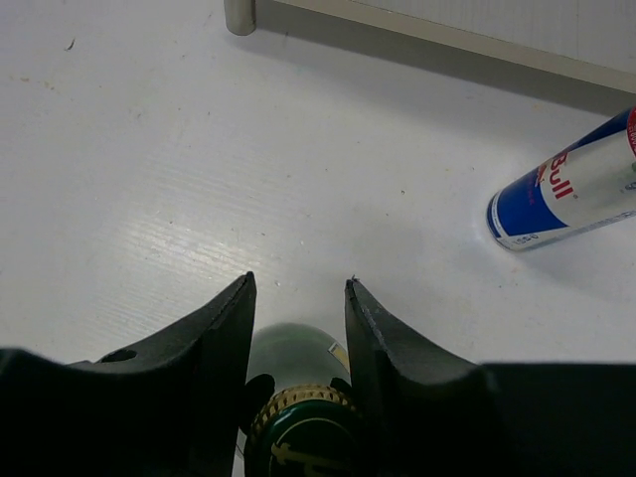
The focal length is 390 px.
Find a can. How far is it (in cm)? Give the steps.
Location: (581, 191)
Edge pixels: (554, 156), (599, 226)
Size in pixels = sqrt((599 - 554)^2 + (226 - 156)^2) = 83 px
True size ≈ 4.8 cm
Distance = focal length * true size / size in pixels = 390 * 4.8 / 83 = 22.6 cm
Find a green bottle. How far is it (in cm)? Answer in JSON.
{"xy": [301, 419], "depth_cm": 8.6}
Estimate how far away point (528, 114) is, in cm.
33.1
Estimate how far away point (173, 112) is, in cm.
29.1
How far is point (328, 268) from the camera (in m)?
0.277
